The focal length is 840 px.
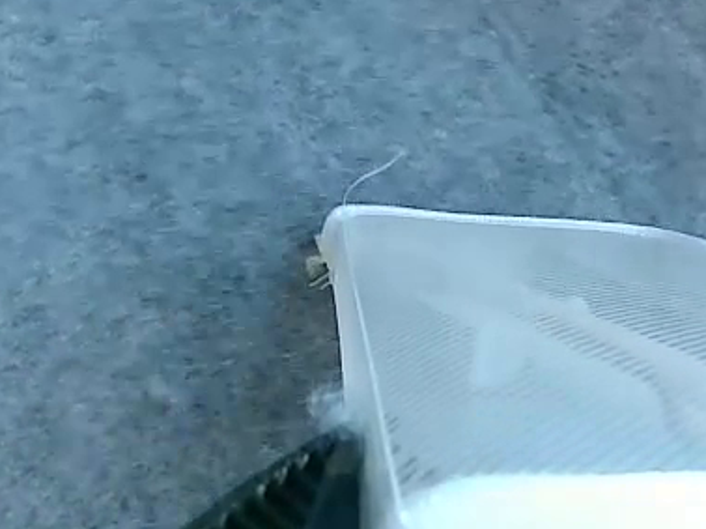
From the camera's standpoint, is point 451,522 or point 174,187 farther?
point 174,187

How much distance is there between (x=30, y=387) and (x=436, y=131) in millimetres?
172

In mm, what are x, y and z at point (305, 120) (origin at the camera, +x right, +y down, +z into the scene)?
(-18, -54, 324)

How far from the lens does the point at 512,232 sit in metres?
0.283

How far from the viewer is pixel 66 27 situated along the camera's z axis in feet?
1.089

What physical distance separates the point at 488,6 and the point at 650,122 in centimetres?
7.8

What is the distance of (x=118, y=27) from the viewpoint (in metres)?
0.333

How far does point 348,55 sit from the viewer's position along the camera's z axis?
1.093 feet

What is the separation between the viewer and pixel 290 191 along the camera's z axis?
31.4cm

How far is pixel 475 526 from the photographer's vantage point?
0.316 feet

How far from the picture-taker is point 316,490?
11.7 cm

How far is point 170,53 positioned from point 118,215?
0.221ft

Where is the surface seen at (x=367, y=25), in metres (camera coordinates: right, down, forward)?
(0.006, -0.092, 0.338)

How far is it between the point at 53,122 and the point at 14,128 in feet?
0.046

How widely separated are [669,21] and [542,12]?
0.052 meters

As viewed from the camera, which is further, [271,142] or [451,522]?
[271,142]

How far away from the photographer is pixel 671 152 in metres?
0.326

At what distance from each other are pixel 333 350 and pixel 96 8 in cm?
16.0

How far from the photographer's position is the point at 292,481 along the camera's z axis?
0.119 m

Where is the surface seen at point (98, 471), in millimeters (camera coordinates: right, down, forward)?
(-85, 69, 280)
